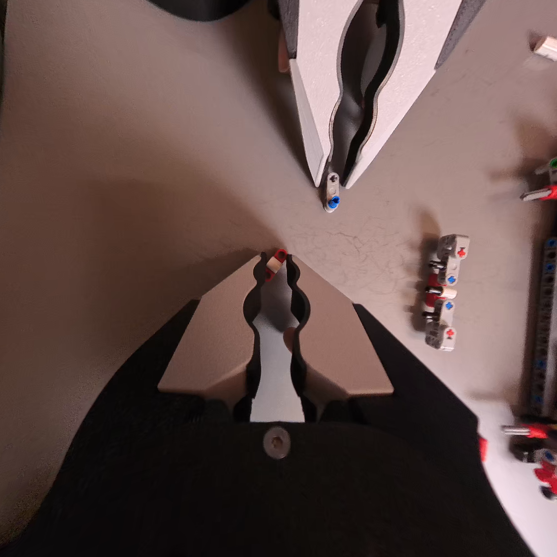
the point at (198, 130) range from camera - 152 mm
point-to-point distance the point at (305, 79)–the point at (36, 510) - 302 mm
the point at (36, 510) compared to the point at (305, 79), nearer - the point at (305, 79)
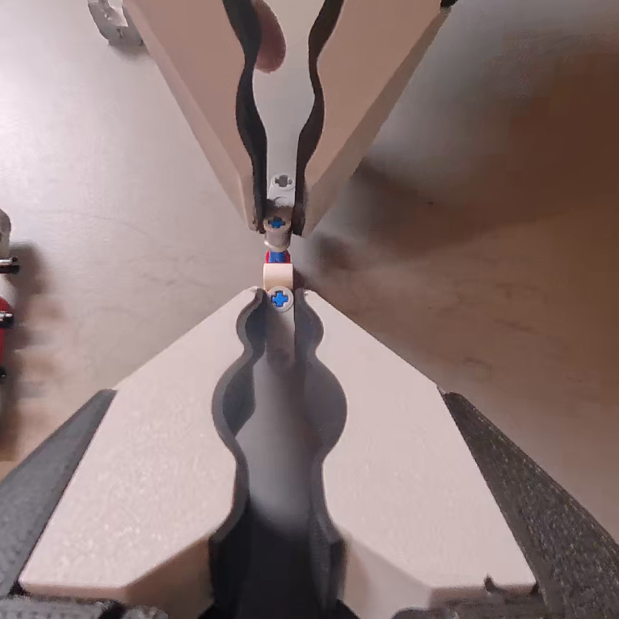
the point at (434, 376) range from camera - 150 mm
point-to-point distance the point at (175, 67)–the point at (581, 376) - 131 mm
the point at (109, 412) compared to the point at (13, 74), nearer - the point at (109, 412)
